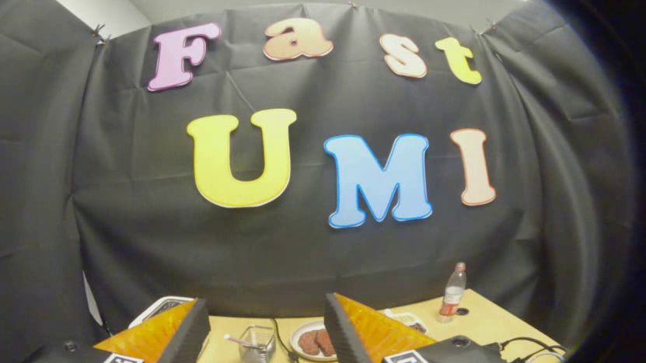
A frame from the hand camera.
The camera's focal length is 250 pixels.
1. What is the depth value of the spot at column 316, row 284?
77.6 cm
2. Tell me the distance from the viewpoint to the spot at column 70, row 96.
56.3 cm
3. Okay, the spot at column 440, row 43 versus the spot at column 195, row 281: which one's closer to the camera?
the spot at column 195, row 281
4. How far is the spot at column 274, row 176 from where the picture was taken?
77.5 cm
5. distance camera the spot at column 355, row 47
86.9 cm
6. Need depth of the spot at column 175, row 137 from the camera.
73.6 cm
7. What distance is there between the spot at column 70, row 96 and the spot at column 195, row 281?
103.6 cm
